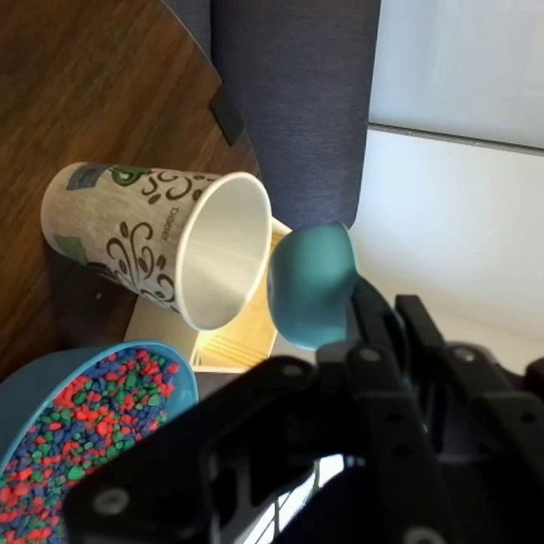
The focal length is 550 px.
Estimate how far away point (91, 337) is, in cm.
38.4
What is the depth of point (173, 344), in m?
0.39
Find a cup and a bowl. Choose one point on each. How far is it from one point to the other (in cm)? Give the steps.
Cup: pixel (165, 229), depth: about 26.5 cm
Bowl: pixel (7, 414), depth: about 28.5 cm
Gap in the image plane: about 12.7 cm
Depth gap = 28.5 - 26.5 = 2.0 cm
Total distance = sqrt(gap in the image plane^2 + depth gap^2) = sqrt(12.7^2 + 2.0^2) = 12.9 cm
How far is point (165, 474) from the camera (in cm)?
8.9
